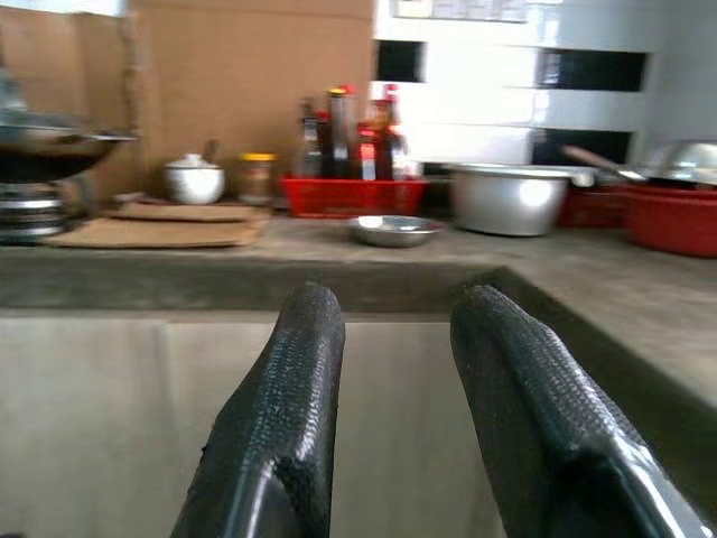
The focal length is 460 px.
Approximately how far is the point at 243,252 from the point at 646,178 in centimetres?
67.4

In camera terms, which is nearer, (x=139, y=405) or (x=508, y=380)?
(x=508, y=380)

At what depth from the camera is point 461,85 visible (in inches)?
44.42

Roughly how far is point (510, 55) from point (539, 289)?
31.71 inches

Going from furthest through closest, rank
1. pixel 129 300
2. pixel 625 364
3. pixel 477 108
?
1. pixel 477 108
2. pixel 129 300
3. pixel 625 364

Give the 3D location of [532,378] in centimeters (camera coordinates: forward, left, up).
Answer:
(6.6, -2.5, -1.7)

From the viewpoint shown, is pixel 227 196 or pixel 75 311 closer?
pixel 75 311

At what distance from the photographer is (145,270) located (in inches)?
24.67

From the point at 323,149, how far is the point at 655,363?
772 mm

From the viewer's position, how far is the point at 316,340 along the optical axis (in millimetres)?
74

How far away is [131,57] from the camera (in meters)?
1.058

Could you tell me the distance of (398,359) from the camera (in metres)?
0.678

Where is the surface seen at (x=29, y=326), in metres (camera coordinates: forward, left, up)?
(0.645, 0.466, -0.093)

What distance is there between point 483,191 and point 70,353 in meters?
0.718

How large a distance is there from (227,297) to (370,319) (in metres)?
0.204

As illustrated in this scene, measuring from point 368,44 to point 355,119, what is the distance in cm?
17.3

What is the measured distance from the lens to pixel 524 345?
7.2 centimetres

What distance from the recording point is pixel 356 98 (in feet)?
3.645

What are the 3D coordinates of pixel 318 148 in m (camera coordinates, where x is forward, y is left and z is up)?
(0.970, 0.083, 0.241)

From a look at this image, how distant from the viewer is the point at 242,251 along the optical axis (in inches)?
25.97

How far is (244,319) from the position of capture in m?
0.651

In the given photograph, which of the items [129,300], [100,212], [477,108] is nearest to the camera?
[129,300]

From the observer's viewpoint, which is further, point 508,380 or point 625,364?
point 625,364
